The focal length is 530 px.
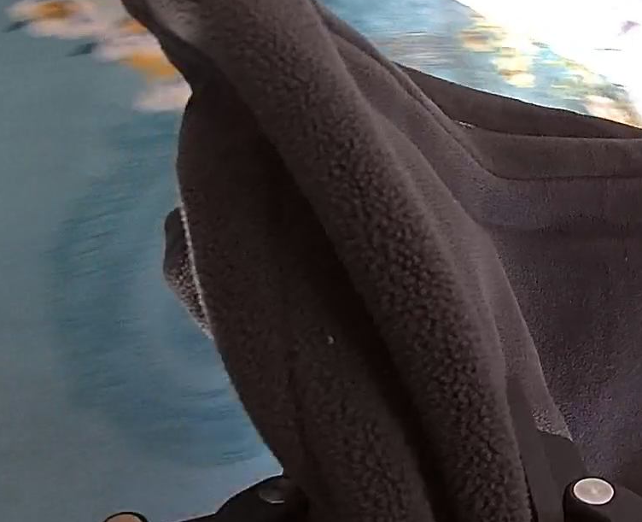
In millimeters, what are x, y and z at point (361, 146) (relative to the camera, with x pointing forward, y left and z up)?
(73, -5, 16)

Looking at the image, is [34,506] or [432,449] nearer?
[432,449]

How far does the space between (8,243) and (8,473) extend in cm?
13.8

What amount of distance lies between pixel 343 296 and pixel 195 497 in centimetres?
28.5

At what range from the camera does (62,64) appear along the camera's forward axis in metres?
0.334

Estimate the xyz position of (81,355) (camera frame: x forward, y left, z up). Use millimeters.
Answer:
(299, 150, -57)

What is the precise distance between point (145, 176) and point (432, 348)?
12.41 inches

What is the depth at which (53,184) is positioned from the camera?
0.316 metres

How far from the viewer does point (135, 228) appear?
0.334 metres

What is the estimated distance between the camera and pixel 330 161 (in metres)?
0.073

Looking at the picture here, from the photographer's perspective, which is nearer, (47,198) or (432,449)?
(432,449)

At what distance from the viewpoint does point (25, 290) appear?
0.964ft

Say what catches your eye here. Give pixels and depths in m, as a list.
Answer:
- dark grey fleece garment [420,250]: 0.072 m

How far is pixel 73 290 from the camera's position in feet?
1.011

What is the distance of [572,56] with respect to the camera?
601mm

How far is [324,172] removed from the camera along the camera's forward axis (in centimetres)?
7.3

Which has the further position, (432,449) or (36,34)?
(36,34)

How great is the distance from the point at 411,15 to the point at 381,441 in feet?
1.695
